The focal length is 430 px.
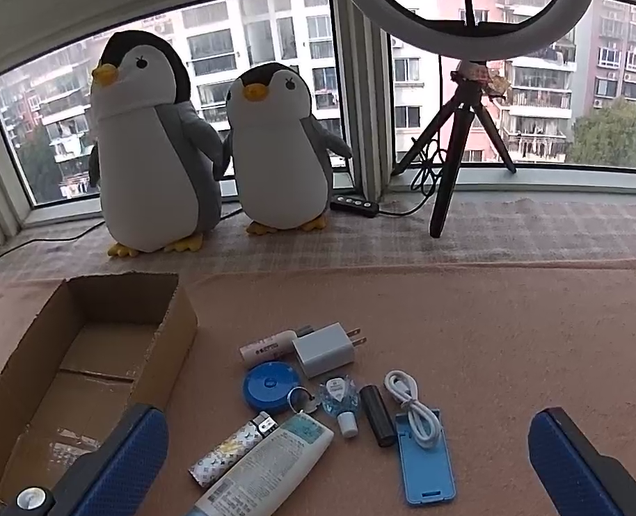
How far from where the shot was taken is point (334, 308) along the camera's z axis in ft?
1.439

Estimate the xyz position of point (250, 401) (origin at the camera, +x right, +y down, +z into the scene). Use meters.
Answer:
(-0.057, 0.119, 0.343)

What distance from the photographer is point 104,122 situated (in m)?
0.489

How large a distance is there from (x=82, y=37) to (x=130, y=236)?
32.7cm

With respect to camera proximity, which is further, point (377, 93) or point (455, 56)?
point (377, 93)

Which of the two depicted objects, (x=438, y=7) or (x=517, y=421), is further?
(x=438, y=7)

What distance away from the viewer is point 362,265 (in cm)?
48.8

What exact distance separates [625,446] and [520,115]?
481 mm

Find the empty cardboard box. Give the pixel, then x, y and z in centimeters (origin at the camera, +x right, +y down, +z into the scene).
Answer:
(167, 350), at (-13.4, 8.0, 35.9)

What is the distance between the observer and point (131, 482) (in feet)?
0.269

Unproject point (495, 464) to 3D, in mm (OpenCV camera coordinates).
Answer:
(132, 155, 277)

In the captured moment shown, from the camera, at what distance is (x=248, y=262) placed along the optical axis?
525 mm

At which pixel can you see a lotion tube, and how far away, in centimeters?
(255, 487), 26.5 centimeters

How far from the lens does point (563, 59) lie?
50.6 centimetres

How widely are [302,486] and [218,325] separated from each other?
20.3 cm

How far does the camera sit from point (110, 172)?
1.706 ft

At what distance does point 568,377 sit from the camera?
325mm

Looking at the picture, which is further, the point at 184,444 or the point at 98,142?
the point at 98,142

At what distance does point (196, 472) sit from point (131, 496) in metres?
0.248

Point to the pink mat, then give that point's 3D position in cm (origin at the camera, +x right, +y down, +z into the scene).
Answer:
[553,357], at (21.5, 9.0, 34.5)
